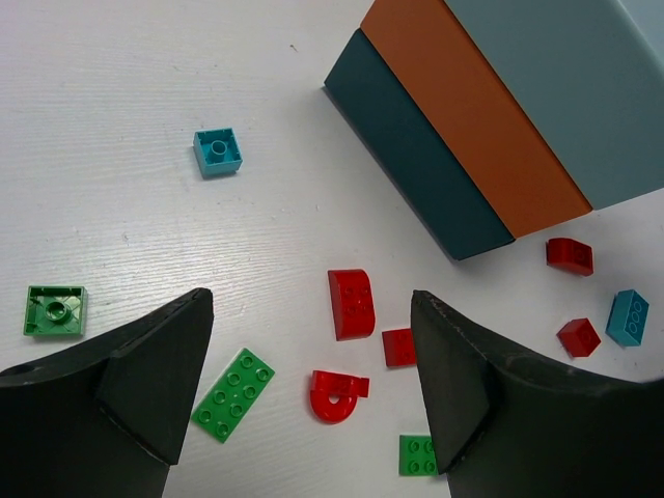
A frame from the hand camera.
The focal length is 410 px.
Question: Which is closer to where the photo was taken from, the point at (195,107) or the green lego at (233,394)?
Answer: green lego at (233,394)

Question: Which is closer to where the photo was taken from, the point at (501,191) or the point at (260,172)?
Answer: point at (501,191)

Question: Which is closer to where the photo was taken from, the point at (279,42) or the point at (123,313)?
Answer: point at (123,313)

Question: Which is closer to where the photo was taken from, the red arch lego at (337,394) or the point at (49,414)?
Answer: point at (49,414)

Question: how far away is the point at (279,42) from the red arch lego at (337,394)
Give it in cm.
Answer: 35.0

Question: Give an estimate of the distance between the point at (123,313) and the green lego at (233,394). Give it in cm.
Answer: 10.1

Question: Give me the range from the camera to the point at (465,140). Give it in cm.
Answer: 32.3

